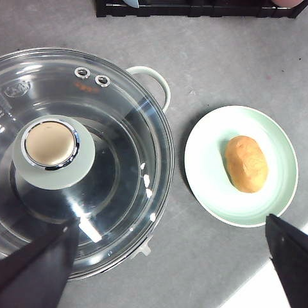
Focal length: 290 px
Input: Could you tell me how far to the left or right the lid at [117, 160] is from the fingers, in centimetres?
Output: 8.1 cm left.
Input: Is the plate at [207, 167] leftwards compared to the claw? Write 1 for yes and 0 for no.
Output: 0
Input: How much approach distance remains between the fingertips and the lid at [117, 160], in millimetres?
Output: 284 mm.
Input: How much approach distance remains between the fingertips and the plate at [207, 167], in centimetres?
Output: 35.0 cm.
